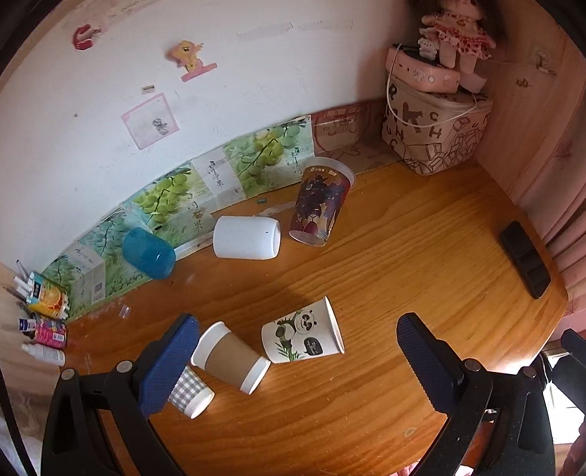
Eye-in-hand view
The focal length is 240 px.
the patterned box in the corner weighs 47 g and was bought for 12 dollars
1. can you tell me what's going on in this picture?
a black gripper is held open over a wooden surface with several cups scattered on it, next to a white wall.
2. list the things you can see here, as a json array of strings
["cups", "wooden surface", "black gripper jaws", "white wall", "patterned box", "small bottles", "leafy green picture strip", "flat black object"]
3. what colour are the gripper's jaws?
black
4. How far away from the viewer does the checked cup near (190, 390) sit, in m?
0.232 m.
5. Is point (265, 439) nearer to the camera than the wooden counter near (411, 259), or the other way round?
Point (265, 439).
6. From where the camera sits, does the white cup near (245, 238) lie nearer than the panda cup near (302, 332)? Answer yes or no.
No.
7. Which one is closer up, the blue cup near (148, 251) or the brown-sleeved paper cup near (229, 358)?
The brown-sleeved paper cup.
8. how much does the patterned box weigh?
47 g
